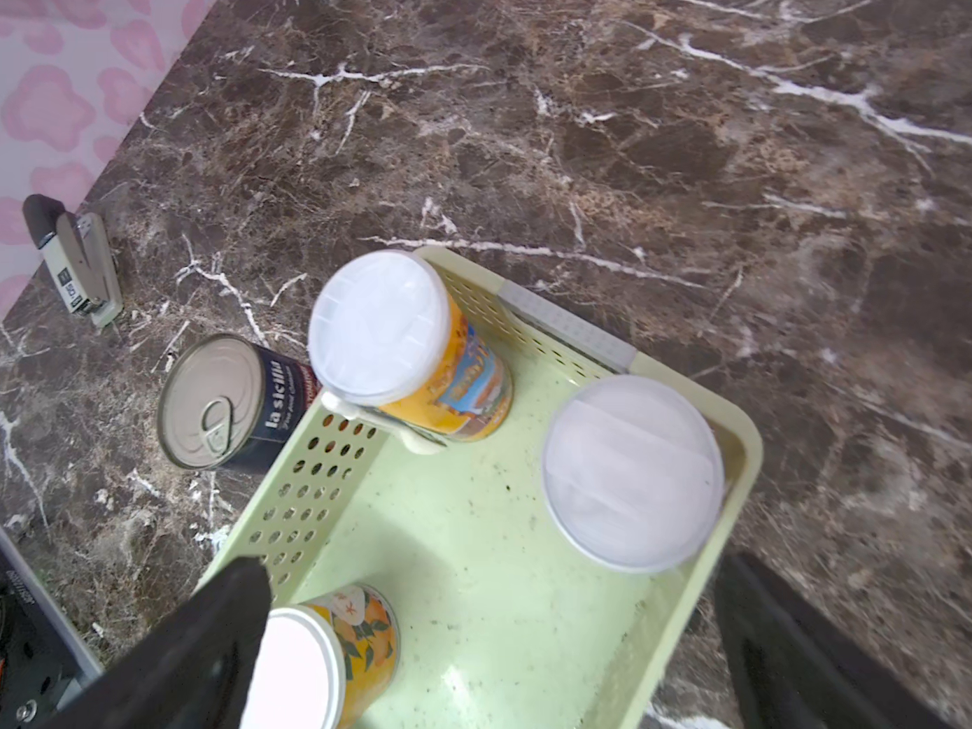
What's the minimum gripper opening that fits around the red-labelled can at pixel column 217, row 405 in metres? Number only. 0.084
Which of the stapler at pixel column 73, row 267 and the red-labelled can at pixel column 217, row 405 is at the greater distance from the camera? stapler
